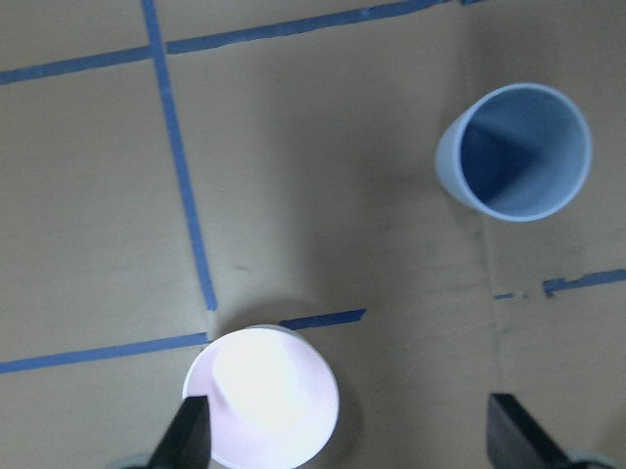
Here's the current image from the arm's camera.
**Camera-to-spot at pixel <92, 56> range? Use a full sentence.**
Looking through the camera, the spot at pixel <92, 56> is about 0.367 metres away.

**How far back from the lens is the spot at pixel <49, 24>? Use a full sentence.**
Relative to the camera, the spot at pixel <49, 24> sits at a depth of 0.364 metres.

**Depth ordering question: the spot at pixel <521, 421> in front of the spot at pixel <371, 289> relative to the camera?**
yes

